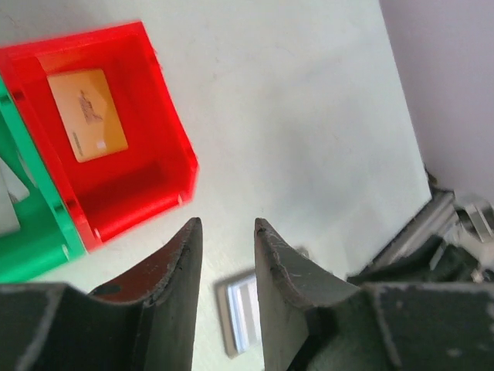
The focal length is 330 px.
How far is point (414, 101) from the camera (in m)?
0.684
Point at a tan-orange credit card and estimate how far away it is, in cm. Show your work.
Pixel: (80, 88)
Edge pixels: (62, 121), (113, 103)
Apparent size = sqrt((113 - 62)^2 + (121 - 103)^2) = 54 px
Actual size ≈ 5.3 cm
Depth = focal length * actual size / apparent size = 330 * 5.3 / 54 = 32.4 cm
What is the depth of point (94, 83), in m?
0.336
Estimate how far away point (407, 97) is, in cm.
68.7
